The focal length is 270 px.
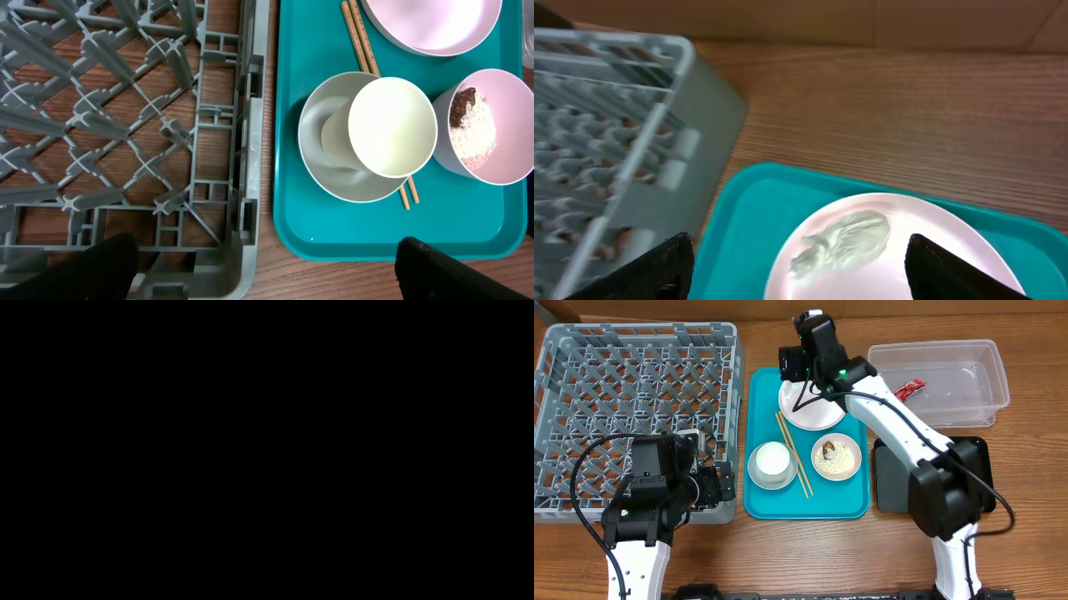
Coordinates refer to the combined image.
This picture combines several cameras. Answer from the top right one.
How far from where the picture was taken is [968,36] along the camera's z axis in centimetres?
26.6

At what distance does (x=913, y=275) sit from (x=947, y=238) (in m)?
0.140

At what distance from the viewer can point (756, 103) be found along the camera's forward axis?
328 millimetres

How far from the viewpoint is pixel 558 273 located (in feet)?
0.950

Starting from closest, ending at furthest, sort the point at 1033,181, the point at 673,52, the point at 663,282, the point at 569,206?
the point at 663,282 → the point at 1033,181 → the point at 673,52 → the point at 569,206

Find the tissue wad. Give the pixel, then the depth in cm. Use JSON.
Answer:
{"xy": [843, 242], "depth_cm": 21.4}

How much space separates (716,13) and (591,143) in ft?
0.744

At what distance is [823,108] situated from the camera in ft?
0.991

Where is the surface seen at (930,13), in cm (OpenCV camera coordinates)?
(12.5, -12.8, 25.4)

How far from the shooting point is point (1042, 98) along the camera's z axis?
0.814ft

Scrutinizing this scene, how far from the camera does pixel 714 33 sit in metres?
0.370

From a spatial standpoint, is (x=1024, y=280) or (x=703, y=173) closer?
(x=1024, y=280)

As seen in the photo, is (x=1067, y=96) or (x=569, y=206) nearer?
(x=1067, y=96)

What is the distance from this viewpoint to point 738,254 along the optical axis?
0.851ft

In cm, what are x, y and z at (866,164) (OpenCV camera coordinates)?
(6.6, 1.5, 26.5)

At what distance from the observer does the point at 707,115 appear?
0.876 feet

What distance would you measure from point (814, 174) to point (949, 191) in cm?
12.0

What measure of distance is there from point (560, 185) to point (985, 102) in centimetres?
49.8
